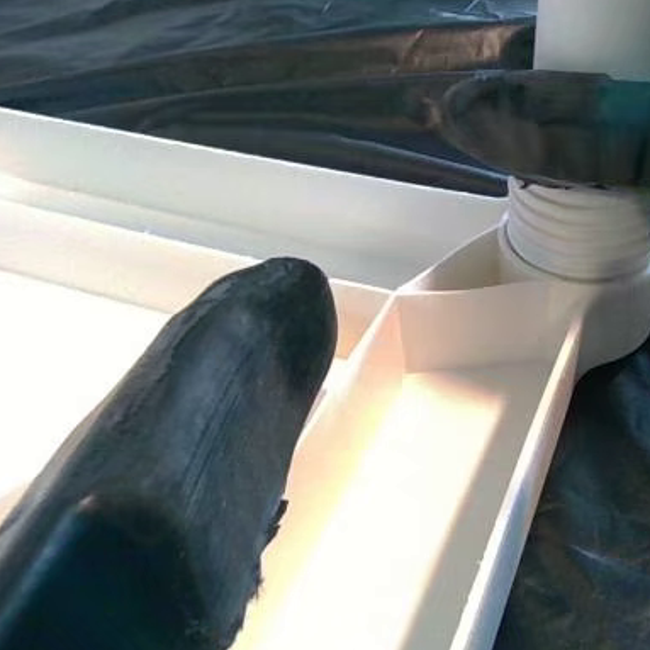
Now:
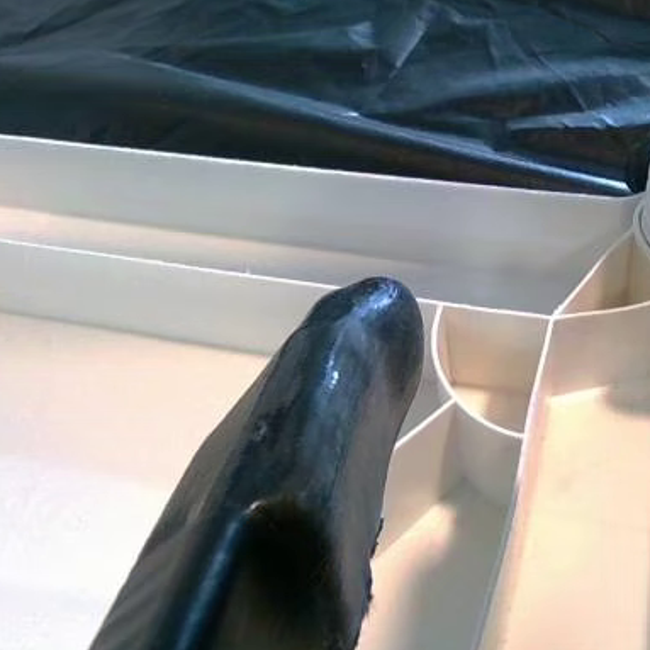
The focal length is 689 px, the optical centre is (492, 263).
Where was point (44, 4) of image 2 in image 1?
[99, 3]
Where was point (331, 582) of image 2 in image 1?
on the gripper
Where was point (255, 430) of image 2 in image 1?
on the gripper
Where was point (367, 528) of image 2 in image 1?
on the gripper
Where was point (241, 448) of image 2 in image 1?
on the gripper
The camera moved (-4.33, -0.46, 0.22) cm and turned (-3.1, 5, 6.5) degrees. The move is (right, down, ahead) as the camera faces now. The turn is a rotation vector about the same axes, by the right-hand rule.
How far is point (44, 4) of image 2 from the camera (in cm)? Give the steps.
Match in image 1: (99, 3)
Lens distortion: too large to triangulate
Depth: about 39.9 cm
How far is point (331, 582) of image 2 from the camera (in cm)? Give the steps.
Match in image 1: it moves with the camera, so can't triangulate
Depth: about 6.1 cm
